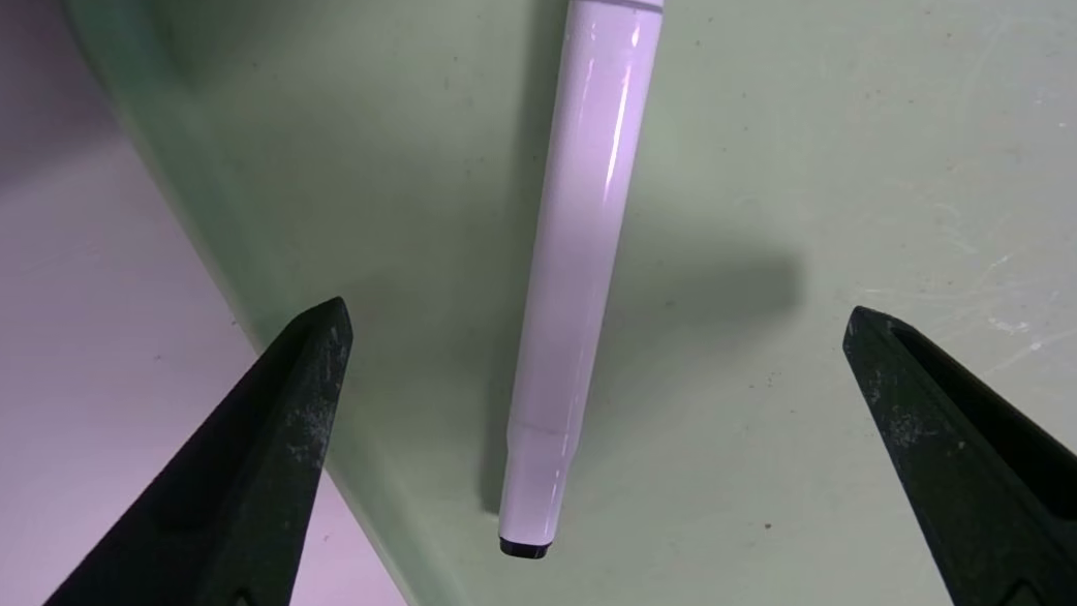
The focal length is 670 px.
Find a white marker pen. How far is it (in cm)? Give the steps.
Pixel: (578, 263)
Edge pixels: (534, 257), (613, 268)
Apparent span = sqrt((613 - 534)^2 + (268 - 257)^2) = 80 px
Real span ≈ 1.6 cm
Distance from the camera = focal length * real span / apparent span = 670 * 1.6 / 80 = 13.4 cm
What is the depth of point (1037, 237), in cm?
13.6
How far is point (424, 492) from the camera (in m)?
0.166
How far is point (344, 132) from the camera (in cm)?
13.3
